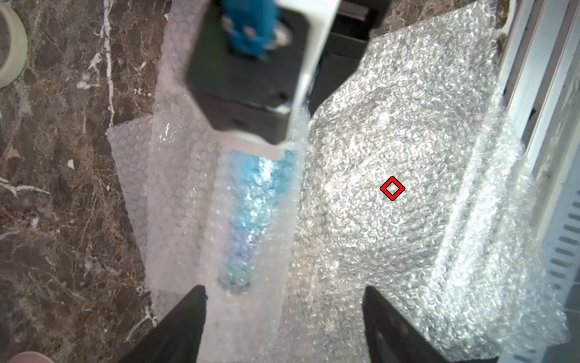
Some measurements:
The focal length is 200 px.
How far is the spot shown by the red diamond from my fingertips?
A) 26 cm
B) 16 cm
B)
